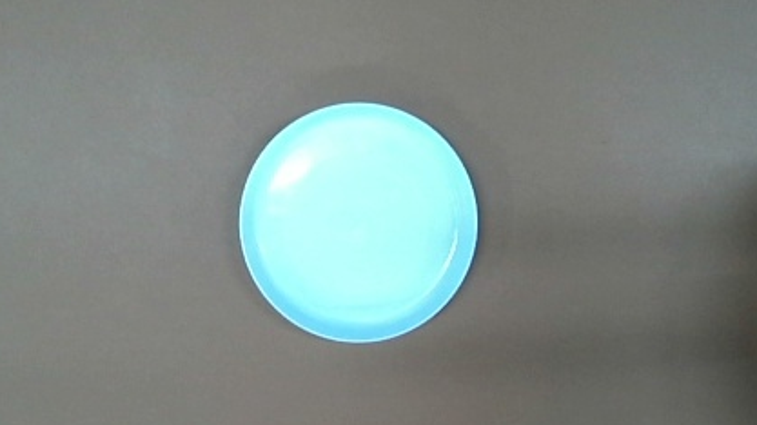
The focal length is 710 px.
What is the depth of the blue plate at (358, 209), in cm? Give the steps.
Actual size ≈ 18.6 cm
Edges: (358, 104), (358, 342)
Apparent size = 342 - 104 = 238 px
Depth = focal length × actual size / apparent size = 710 × 18.6 / 238 = 55.5 cm
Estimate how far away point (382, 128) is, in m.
0.545
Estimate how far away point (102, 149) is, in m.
0.559
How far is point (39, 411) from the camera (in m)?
0.595
